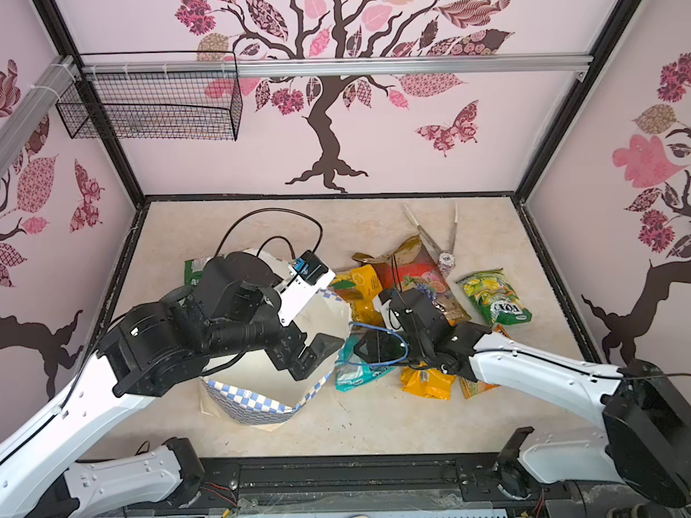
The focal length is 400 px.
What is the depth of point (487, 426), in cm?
82.7
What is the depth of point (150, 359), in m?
0.38
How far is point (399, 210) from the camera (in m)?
1.20
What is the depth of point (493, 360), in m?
0.56
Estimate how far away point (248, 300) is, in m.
0.42
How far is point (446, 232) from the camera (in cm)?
114.9
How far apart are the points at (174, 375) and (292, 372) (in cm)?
17.5
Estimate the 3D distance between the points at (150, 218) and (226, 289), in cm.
90.9
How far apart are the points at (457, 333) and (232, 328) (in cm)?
37.1
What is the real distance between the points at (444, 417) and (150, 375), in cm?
67.3
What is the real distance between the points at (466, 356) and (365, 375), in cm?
28.2
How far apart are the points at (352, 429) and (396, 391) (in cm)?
12.2
